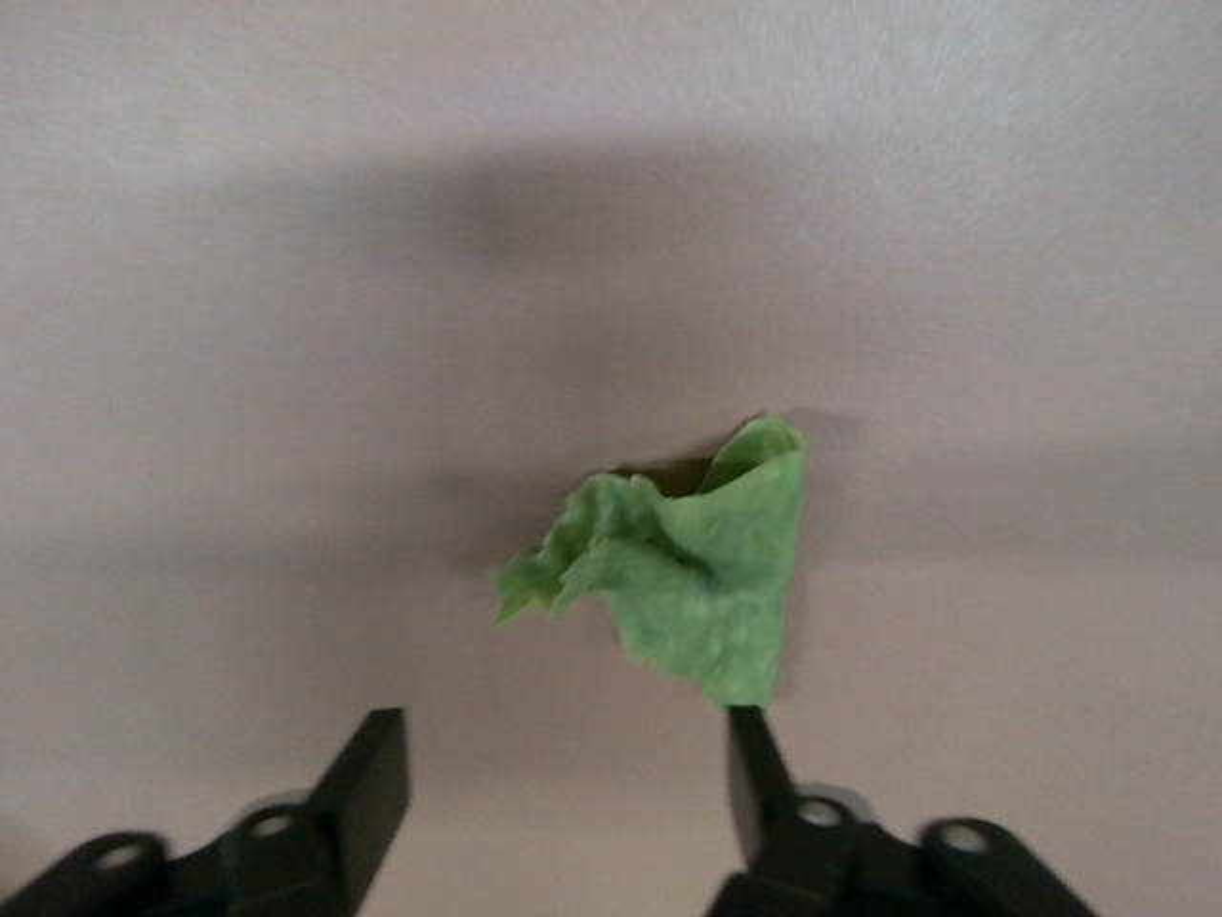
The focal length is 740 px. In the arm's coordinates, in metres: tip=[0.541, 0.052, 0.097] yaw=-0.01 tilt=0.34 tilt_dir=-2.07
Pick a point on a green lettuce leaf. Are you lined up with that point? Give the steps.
Green lettuce leaf: pixel (690, 572)
Going straight down, the gripper lands at: (618, 552)
Offset right in the picture: about 0.023 m
Offset up in the picture: about -0.008 m
Picture right, in the arm's axes = (cos(yaw), sin(yaw)) = (cos(-0.01), sin(-0.01)) = (1.000, -0.010)
Picture up, in the arm's axes = (-sin(yaw), cos(yaw)) = (0.010, 1.000)
Move = offset right * picture right + offset up * picture up = 0.023 * (1.000, -0.010) + (-0.008) * (0.010, 1.000) = (0.023, -0.008) m
New position = tip + move = (0.541, 0.052) + (0.023, -0.008) = (0.564, 0.044) m
Length of the move = sqrt(0.023^2 + (-0.008)^2) = 0.024 m
Lined up (within 0.02 m)? 0.024 >= 0.02, so no
